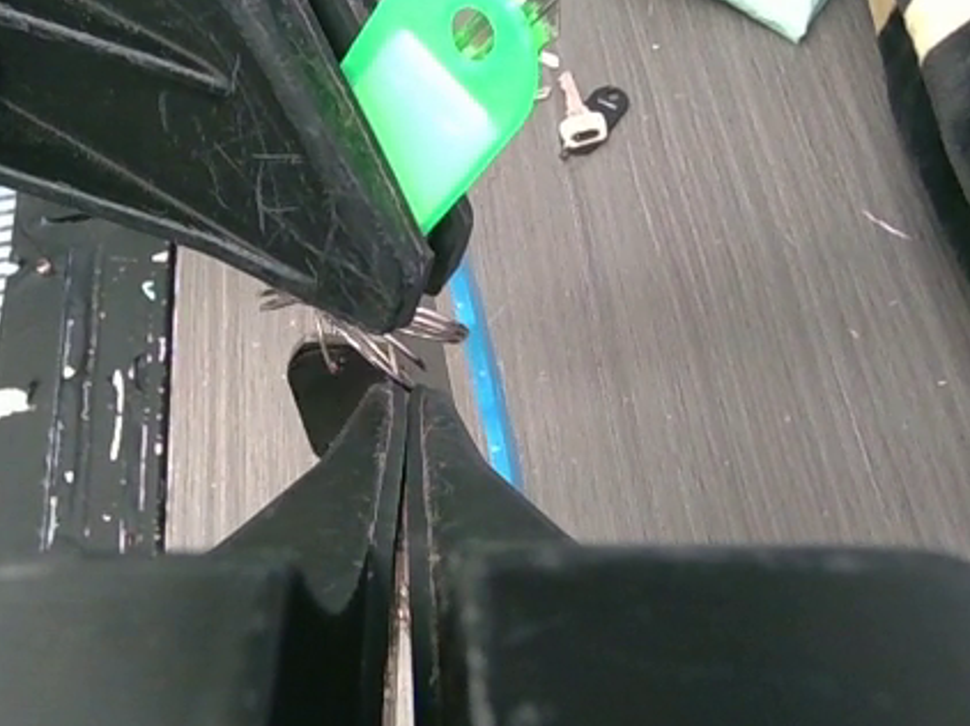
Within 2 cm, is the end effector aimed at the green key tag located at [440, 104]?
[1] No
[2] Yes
[1] No
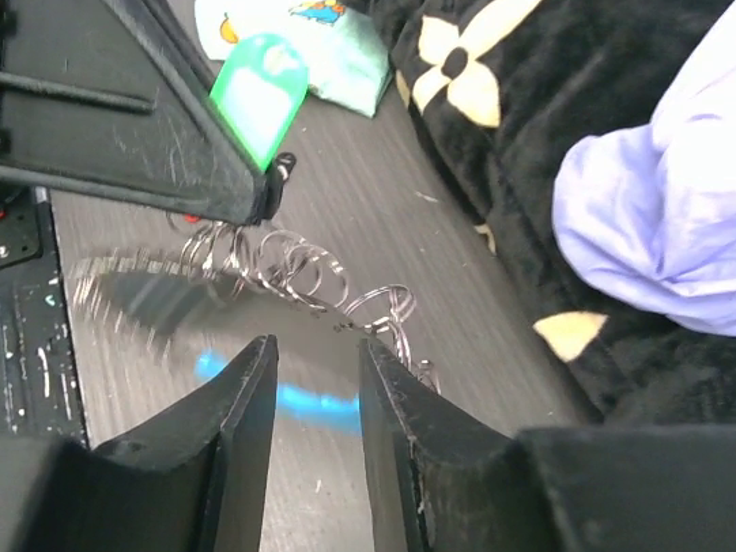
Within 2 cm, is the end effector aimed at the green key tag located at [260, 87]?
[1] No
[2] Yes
[1] No
